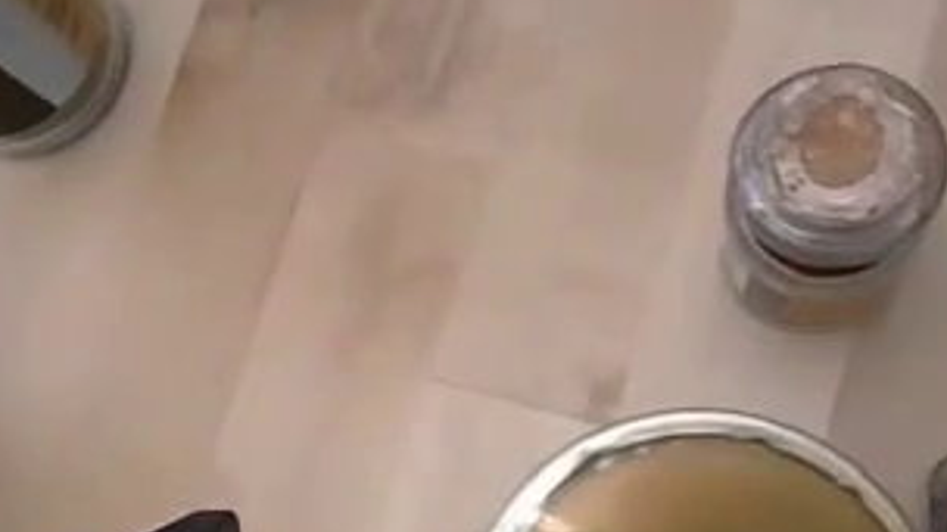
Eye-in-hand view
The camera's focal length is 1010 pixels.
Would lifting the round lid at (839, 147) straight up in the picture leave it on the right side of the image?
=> yes
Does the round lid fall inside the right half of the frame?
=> yes
